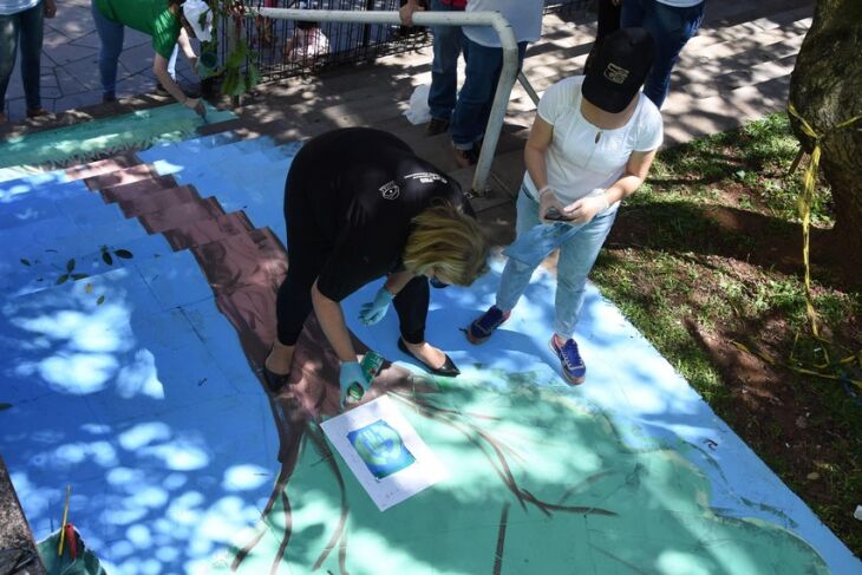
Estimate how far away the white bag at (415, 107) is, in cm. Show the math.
Endpoints: (416, 86), (417, 125)
Actual span: about 25.5 cm
Span in the image = sqrt((417 - 416)^2 + (125 - 86)^2) = 39 px
Focal length: about 810 px
Depth = focal length * actual span / span in the image = 810 * 25.5 / 39 = 529.6 cm
